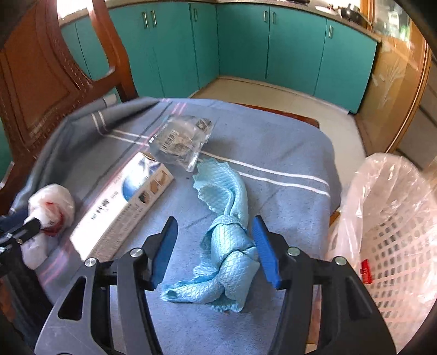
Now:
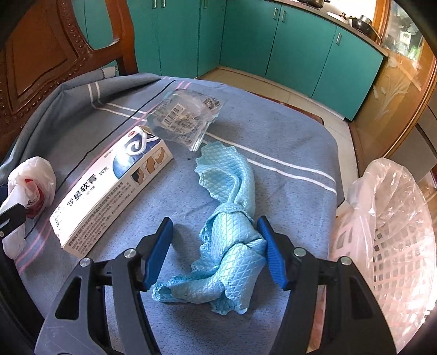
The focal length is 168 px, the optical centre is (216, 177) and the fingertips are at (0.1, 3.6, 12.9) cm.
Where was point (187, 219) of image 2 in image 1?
[188, 231]
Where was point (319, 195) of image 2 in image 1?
[309, 200]
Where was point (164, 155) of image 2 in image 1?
[165, 177]
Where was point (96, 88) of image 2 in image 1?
[100, 117]
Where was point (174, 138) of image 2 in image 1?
[172, 161]
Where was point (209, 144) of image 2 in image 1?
[205, 161]
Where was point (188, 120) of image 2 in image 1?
[183, 143]
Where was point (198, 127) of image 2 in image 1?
[193, 148]
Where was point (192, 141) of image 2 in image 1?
[188, 162]
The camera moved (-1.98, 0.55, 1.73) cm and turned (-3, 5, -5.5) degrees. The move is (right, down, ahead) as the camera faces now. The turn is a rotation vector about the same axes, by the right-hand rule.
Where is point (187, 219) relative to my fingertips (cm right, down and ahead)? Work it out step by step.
Same point in image 1: (188, 231)
Lens distortion: too large to triangulate
Estimated depth ≈ 12.8 cm
Right of the camera = (x - centre x) · depth / focal length = (187 - 216) · 12.8 / 168 = -2.2 cm
Down from the camera = (y - centre y) · depth / focal length = (219 - 177) · 12.8 / 168 = 3.2 cm
Offset = (right, down, depth) - fingertips = (-2.2, 3.2, 12.8) - (0.1, 3.6, 12.9) = (-2.3, -0.4, -0.1) cm
Would the fingertips close on that exact spot? maybe
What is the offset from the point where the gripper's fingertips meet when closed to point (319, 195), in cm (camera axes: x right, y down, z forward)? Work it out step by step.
Same point in image 1: (309, 200)
Lens distortion: too large to triangulate
Estimated depth ≈ 13.6 cm
Right of the camera ≈ 9.7 cm
Down from the camera ≈ 1.7 cm
Offset = (right, down, depth) - fingertips = (9.7, 1.7, 13.6) - (0.1, 3.6, 12.9) = (9.6, -1.9, 0.7) cm
Would the fingertips close on that exact spot? no
